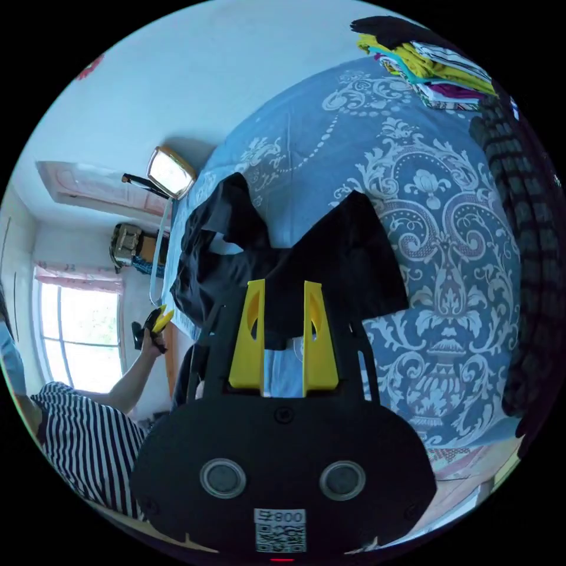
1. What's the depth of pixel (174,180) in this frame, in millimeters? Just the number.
826
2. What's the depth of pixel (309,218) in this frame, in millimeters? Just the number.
249
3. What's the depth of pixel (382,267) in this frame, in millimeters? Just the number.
169
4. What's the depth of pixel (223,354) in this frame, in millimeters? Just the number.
68
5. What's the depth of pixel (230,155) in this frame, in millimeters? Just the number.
520
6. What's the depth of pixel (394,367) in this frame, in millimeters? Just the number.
146
